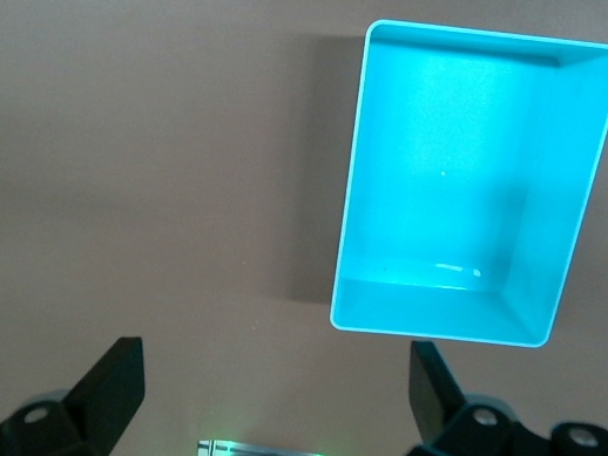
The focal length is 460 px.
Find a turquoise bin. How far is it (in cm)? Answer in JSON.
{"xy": [481, 124], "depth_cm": 53.1}
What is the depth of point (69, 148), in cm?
54.8
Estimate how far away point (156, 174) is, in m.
0.56
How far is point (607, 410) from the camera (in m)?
0.64
